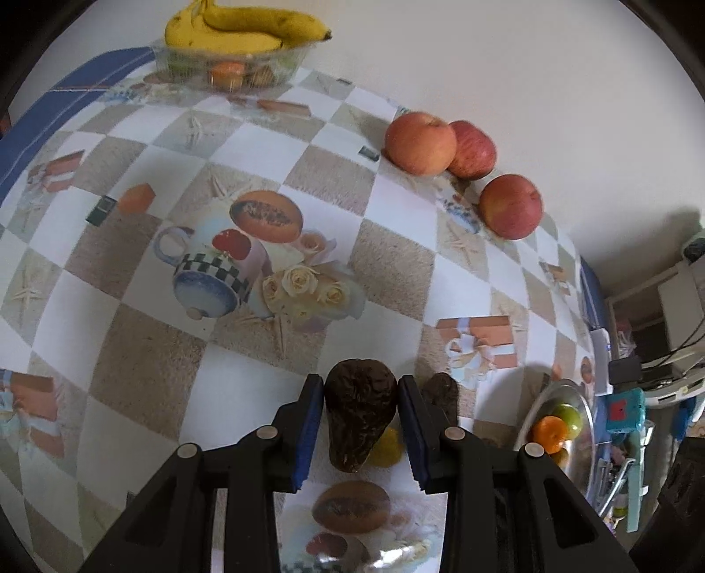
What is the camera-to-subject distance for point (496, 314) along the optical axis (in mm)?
224

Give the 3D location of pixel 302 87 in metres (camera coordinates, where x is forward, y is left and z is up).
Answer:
(0.242, 0.066, 0.272)

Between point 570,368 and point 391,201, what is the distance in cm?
30.1

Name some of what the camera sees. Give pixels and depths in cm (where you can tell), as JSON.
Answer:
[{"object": "dark wrinkled avocado", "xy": [359, 412], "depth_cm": 10.7}, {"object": "patterned checkered tablecloth", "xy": [308, 176], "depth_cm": 19.0}, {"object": "clear bowl", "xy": [229, 66]}]

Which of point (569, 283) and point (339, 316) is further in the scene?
point (569, 283)

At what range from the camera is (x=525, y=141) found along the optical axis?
28.8cm

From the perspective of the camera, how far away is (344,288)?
0.18 m

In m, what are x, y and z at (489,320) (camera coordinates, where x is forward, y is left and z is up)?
(0.219, -0.117, -0.009)

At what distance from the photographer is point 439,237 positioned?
0.22 meters

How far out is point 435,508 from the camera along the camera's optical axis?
154mm

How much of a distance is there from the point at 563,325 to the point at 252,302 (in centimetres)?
35.3

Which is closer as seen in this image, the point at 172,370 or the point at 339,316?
the point at 172,370

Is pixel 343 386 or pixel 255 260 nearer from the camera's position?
pixel 343 386

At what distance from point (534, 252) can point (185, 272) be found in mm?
401

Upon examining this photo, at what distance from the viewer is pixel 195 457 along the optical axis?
0.201 feet

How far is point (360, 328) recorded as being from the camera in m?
0.17

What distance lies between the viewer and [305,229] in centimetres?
17.7

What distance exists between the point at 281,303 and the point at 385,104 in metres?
0.31
